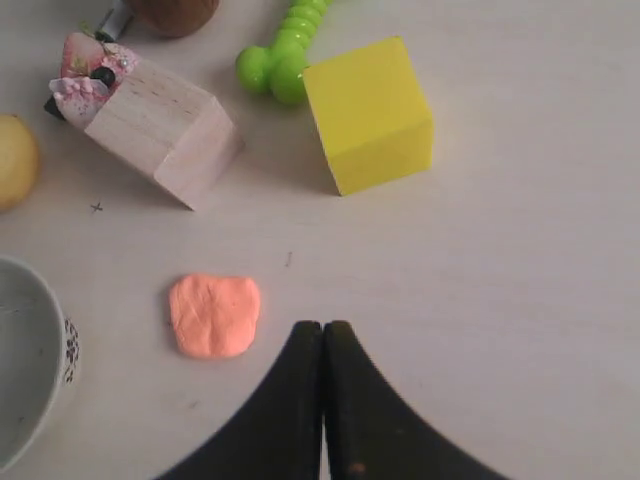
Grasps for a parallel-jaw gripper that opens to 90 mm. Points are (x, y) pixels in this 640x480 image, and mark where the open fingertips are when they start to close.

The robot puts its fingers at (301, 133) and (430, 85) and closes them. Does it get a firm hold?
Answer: Yes

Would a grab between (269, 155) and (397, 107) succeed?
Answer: No

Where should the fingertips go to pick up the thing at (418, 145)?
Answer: [[304, 142], [433, 97]]

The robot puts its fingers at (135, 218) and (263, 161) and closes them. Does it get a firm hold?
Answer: No

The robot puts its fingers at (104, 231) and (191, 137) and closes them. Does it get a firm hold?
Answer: No

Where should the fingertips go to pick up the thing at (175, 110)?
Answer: [[129, 191], [215, 91]]

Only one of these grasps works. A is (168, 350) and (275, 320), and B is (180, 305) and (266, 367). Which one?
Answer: A

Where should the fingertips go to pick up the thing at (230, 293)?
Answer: [[154, 314], [276, 317]]

